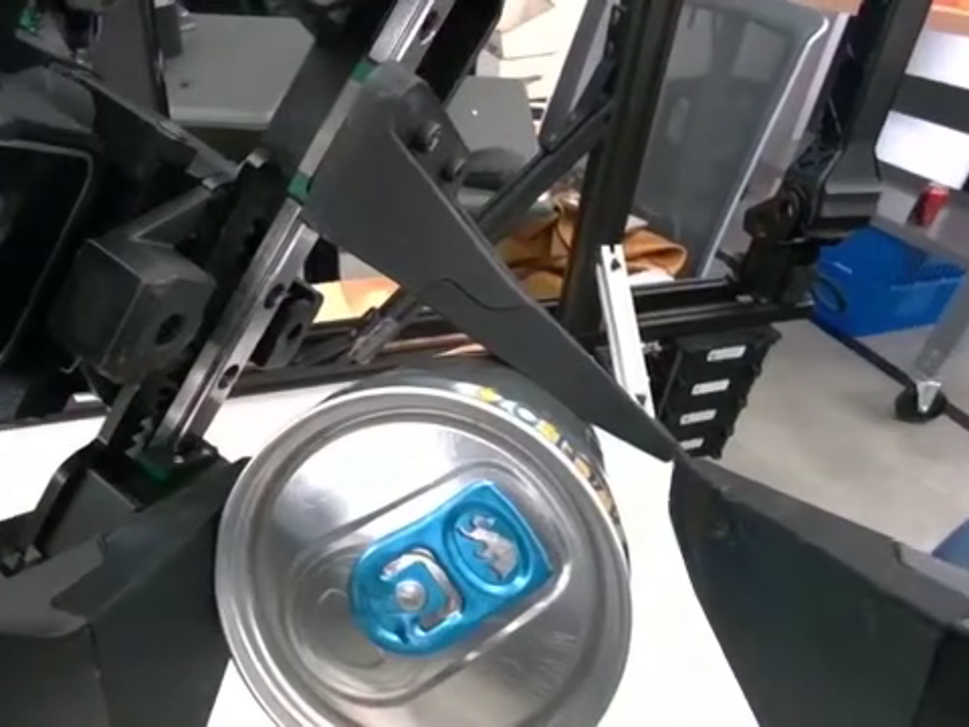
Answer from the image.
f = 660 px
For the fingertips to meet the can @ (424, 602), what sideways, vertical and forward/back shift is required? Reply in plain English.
Should be 0.8 cm left, 0.1 cm down and 2.8 cm back.

